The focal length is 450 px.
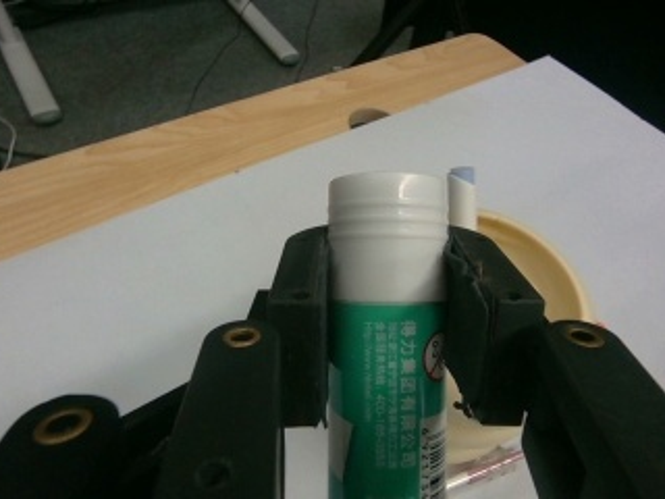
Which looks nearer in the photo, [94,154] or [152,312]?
[152,312]

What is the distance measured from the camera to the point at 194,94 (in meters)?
1.352

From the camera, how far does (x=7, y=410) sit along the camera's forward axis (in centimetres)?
22.1

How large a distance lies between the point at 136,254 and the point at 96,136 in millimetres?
1090

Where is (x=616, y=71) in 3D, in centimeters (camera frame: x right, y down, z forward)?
(51.6, -32.3, 80.2)

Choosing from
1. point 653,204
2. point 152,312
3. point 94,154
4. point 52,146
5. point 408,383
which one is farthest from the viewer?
point 52,146

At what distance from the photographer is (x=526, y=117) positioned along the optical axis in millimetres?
436

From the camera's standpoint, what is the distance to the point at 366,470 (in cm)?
7.6

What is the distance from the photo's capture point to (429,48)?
0.523 metres

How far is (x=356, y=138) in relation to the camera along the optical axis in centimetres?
37.9

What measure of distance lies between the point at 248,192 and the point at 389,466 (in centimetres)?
27.1

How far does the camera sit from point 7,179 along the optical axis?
1.080 feet

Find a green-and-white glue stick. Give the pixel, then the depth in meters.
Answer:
(387, 208), 0.078 meters

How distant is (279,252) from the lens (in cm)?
30.0

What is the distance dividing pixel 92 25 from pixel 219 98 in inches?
21.30

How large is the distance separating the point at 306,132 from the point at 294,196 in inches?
3.98

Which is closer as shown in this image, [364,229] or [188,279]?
[364,229]

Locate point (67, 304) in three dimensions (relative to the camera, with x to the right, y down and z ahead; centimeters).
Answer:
(-15.1, 3.1, 25.8)
